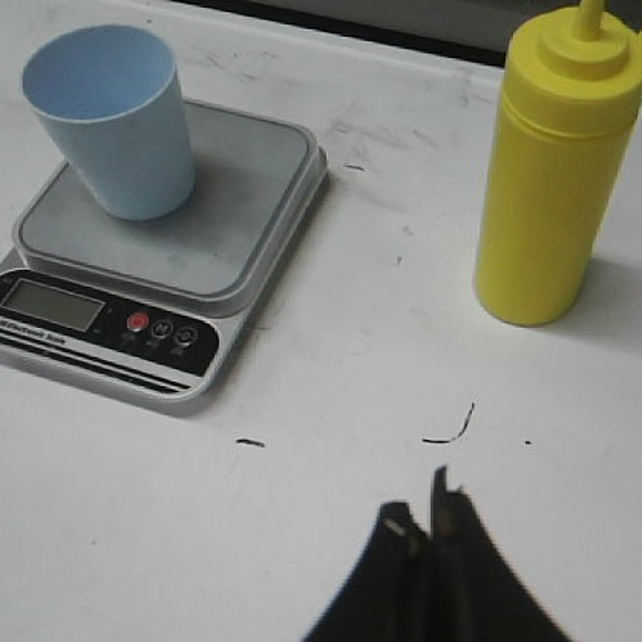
> A box must be placed so both the yellow squeeze bottle @ (576,72) and the cup are to its right in the image. Which one should it sit just beside, the yellow squeeze bottle @ (576,72) or the cup?
the cup
> Suppose the cup moved straight down the image without any sideways drift. Would it end up in the left half of the frame?
yes
> In the picture, is moving to the scale @ (127,310) from the centre a move away from or towards the right edge?
away from
